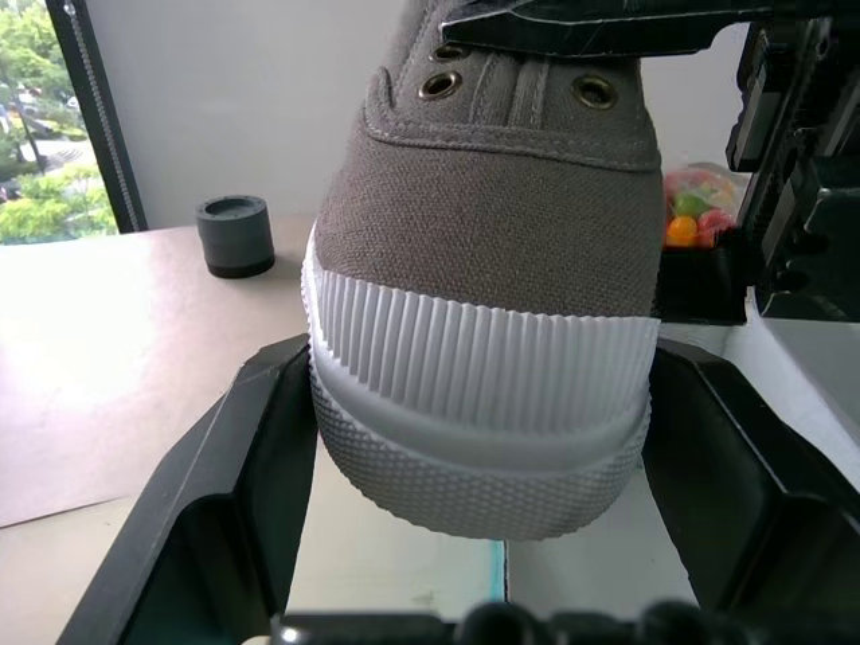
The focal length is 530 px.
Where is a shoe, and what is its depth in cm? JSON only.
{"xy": [479, 276], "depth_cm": 6.8}
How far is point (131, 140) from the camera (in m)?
0.830
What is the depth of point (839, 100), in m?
0.099
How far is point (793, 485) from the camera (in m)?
0.060
